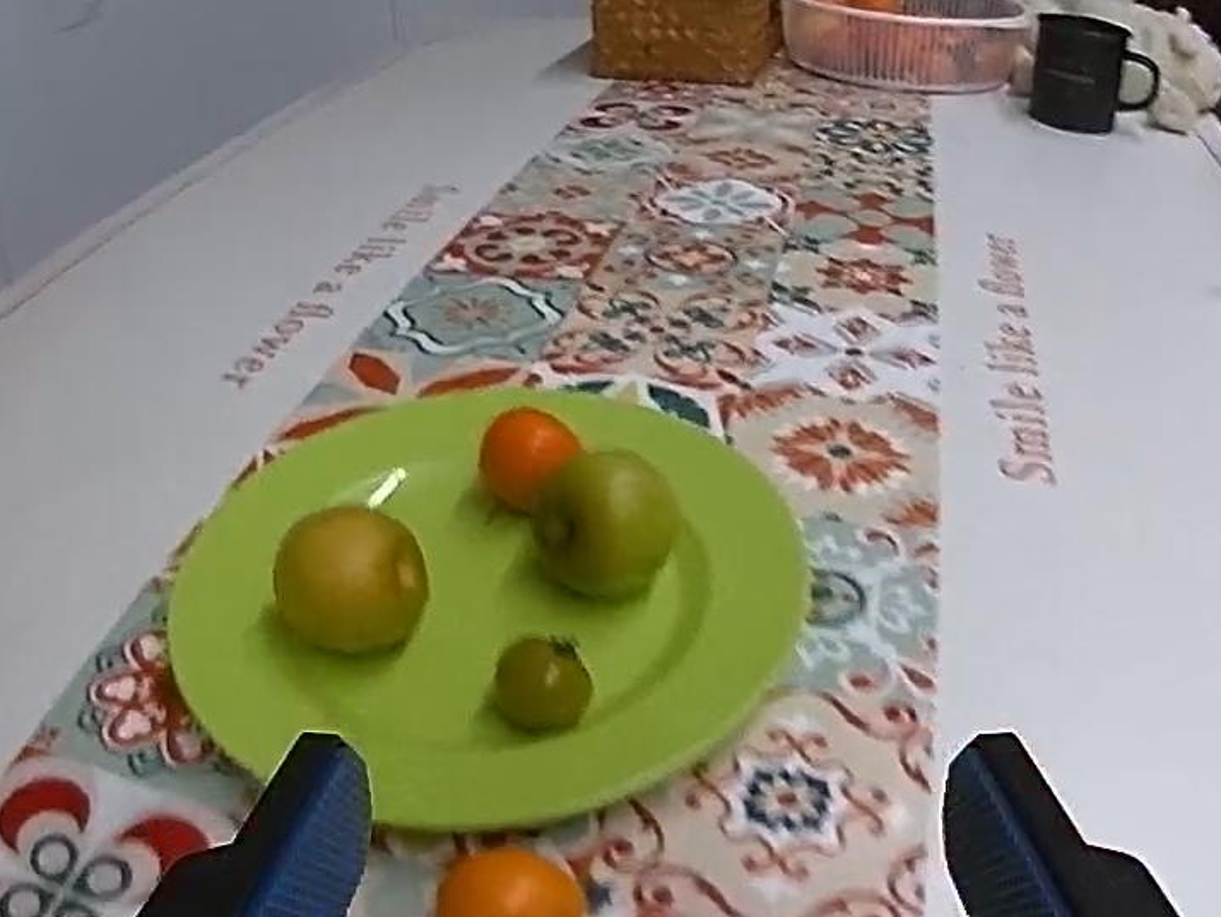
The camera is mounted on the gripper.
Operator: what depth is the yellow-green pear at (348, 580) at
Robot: Around 31.1 cm.
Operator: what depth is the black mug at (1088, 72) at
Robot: Around 82.9 cm.
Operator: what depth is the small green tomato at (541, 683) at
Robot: Around 30.4 cm.
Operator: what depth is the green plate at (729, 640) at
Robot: Around 33.4 cm.
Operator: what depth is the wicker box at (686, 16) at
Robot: Around 91.2 cm.
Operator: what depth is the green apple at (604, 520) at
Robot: Around 34.1 cm.
